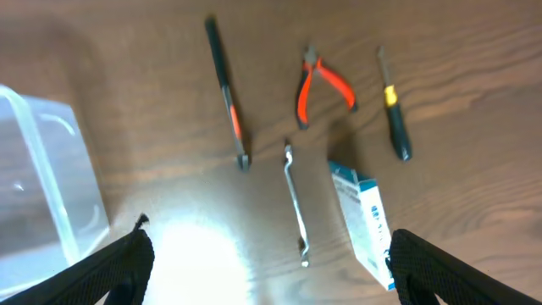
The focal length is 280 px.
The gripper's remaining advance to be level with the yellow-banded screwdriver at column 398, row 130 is 26.1 cm.
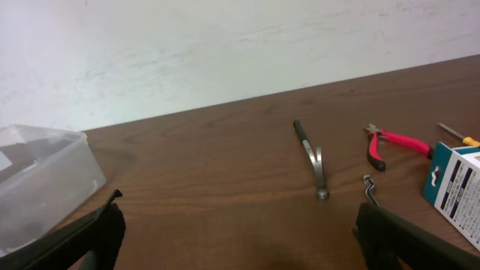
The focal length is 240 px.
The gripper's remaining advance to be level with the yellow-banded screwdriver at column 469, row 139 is 21.3 cm.
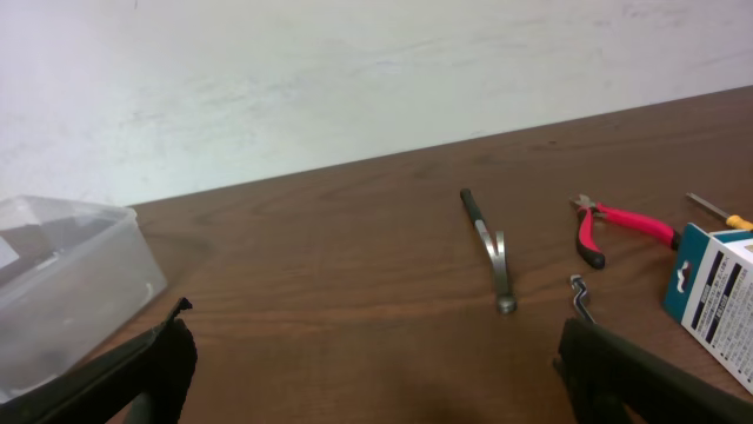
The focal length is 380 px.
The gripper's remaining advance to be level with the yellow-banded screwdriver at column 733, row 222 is 21.3 cm.
